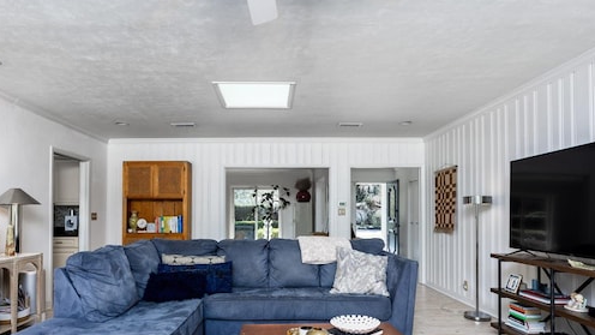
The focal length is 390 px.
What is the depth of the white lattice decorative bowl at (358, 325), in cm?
236.5
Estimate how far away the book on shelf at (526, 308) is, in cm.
329.5
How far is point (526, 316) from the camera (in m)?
3.219
